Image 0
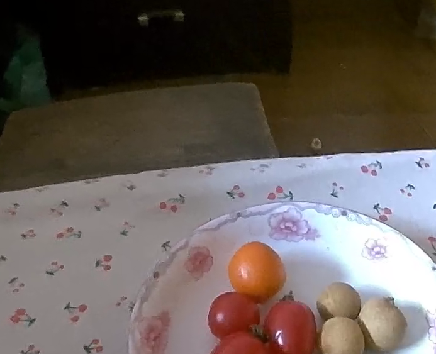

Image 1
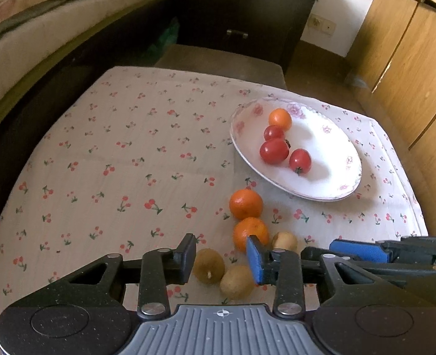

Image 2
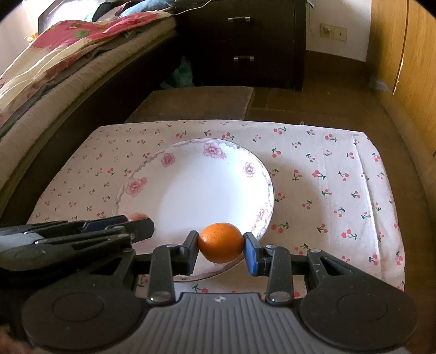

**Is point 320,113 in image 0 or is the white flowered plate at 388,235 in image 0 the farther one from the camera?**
Point 320,113 in image 0

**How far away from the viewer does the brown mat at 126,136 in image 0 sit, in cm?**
44.8 centimeters

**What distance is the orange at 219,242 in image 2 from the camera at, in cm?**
12.2 centimeters

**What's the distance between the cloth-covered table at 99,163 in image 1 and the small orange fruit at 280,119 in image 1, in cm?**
23.7 centimeters

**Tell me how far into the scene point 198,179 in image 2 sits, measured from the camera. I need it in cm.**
26.1 centimeters

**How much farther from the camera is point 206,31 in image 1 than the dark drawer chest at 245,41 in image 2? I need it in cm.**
16.8 centimeters

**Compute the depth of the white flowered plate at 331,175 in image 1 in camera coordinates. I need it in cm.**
28.4 centimeters

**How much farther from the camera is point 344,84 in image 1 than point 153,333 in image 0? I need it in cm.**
94.7 centimeters

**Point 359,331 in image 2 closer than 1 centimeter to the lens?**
No

